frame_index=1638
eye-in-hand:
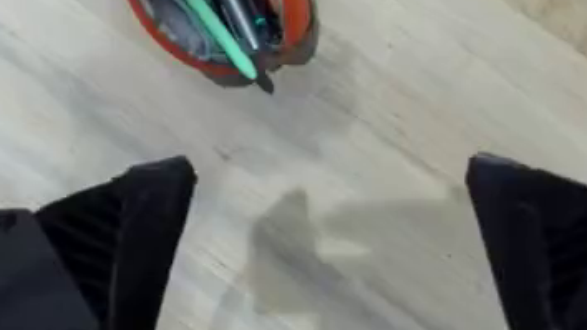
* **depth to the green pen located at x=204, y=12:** 15.6 inches
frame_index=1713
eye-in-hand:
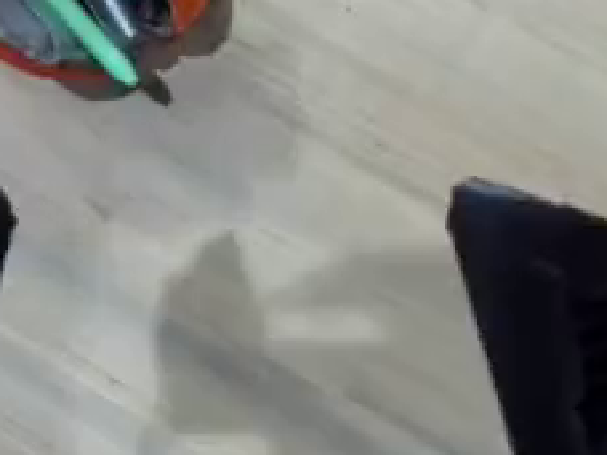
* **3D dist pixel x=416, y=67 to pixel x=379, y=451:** 6.7 inches
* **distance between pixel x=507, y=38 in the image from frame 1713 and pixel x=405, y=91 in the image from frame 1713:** 2.0 inches
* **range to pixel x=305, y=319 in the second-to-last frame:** 17.1 inches
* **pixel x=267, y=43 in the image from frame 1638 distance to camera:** 15.5 inches
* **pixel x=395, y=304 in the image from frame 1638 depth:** 16.9 inches
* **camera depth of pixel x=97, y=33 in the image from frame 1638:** 17.7 inches
